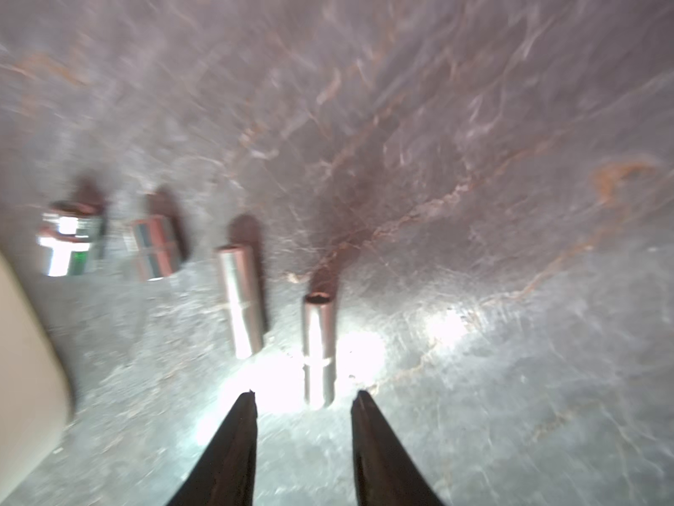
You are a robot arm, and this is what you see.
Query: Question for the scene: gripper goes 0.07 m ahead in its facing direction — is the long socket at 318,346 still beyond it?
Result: no
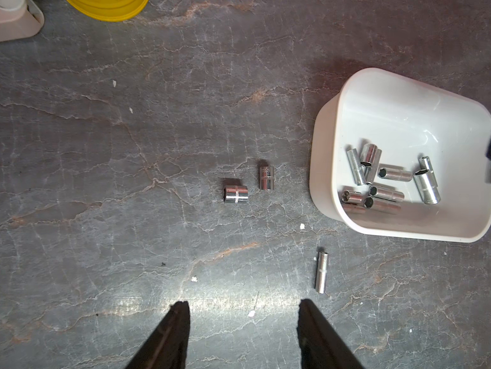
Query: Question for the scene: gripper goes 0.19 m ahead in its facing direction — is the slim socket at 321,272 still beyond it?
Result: no
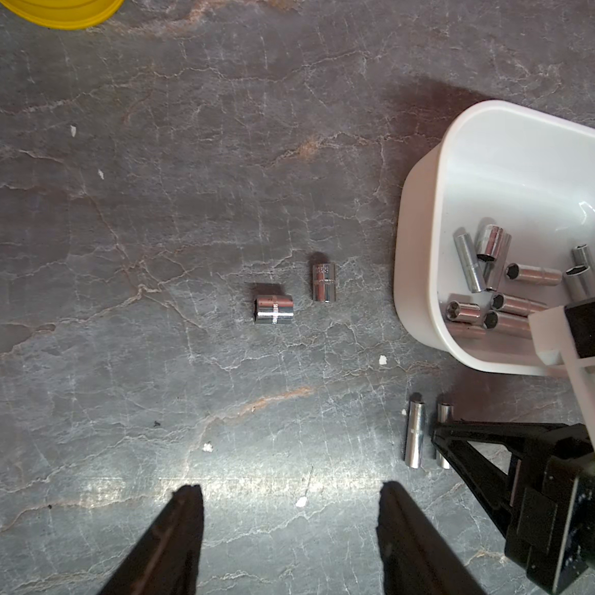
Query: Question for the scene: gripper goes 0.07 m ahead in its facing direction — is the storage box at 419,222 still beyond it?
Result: yes
